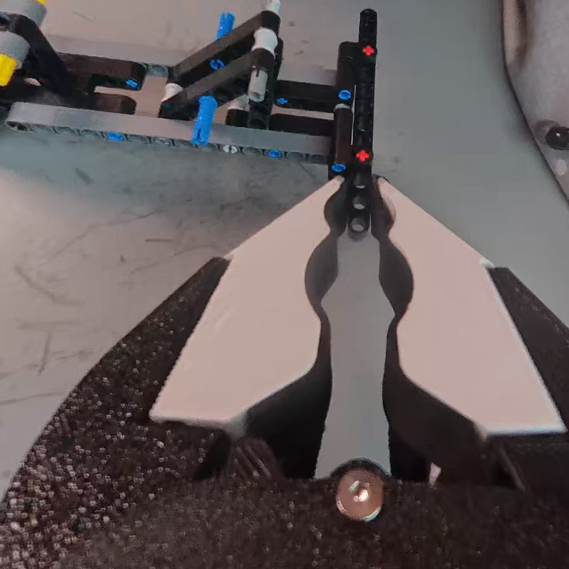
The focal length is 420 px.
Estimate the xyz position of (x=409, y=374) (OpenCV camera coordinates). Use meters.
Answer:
(0.022, 0.015, 0.071)

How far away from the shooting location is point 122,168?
184 mm

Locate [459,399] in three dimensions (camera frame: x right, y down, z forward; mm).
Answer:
(29, 18, 66)

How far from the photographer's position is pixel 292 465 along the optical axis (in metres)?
0.162

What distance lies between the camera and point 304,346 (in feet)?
0.258

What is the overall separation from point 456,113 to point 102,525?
223mm

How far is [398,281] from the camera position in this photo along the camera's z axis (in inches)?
3.79

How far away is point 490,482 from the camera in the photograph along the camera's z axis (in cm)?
6.1

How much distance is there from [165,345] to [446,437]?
0.051 meters

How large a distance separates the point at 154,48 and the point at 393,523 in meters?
0.179

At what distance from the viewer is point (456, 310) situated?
0.264 feet

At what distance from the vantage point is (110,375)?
0.260 ft

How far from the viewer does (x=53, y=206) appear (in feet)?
0.585

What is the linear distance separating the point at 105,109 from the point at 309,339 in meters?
0.136

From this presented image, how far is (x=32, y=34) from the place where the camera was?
14.0cm

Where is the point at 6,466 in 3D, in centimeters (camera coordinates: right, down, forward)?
(-8.4, 5.5, 15.8)
